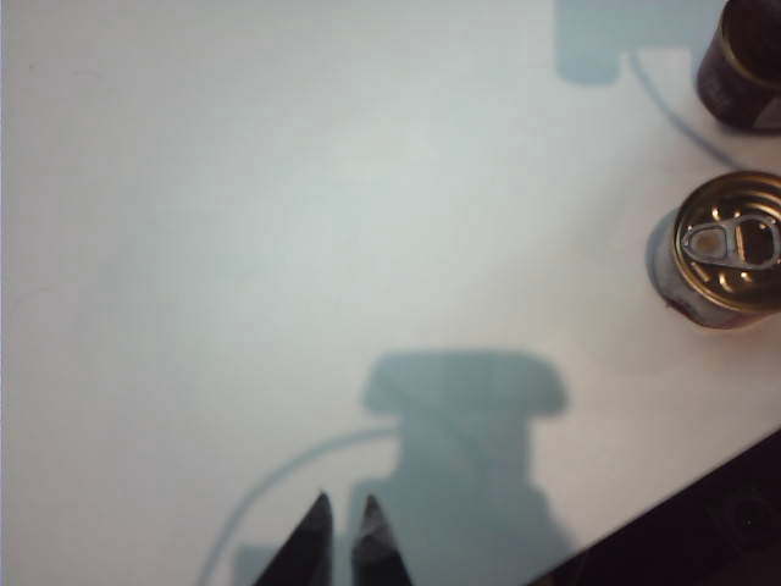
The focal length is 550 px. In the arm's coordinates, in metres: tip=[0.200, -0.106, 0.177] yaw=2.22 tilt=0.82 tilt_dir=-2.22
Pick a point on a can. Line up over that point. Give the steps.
Can: pixel (714, 259)
Where the gripper would land: (478, 480)
Error right in the image ≈ 0.092 m
Error up in the image ≈ 0.082 m
Image right, in the arm's axes = (cos(yaw), sin(yaw)) = (cos(2.22), sin(2.22)) = (-0.605, 0.797)
Image up, in the arm's axes = (-sin(yaw), cos(yaw)) = (-0.797, -0.605)
Move = error right * image right + error up * image up = 0.092 * (-0.605, 0.797) + 0.082 * (-0.797, -0.605) = (-0.121, 0.024) m
Goal = tip + move = (0.200, -0.106) + (-0.121, 0.024) = (0.079, -0.082) m
Distance to move = sqrt((-0.121)^2 + 0.024^2) = 0.123 m
Lined up already (within 0.02 m)? 0.123 >= 0.02, so no
